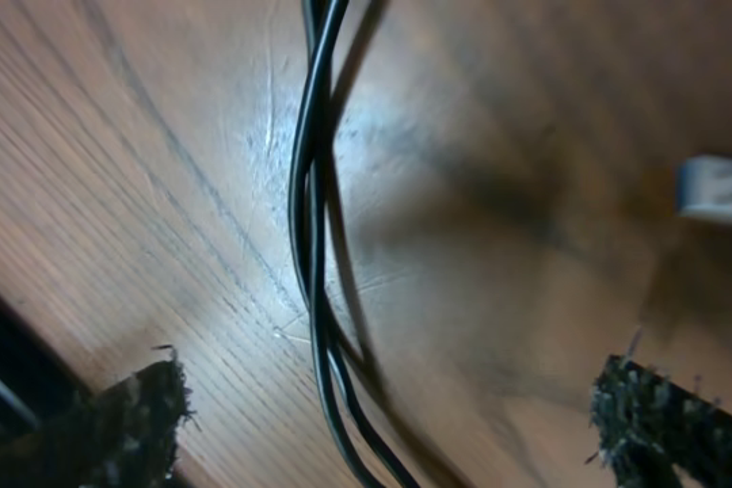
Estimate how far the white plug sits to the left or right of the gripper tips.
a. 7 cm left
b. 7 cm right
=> b.
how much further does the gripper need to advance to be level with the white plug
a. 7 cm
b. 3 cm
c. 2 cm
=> c.
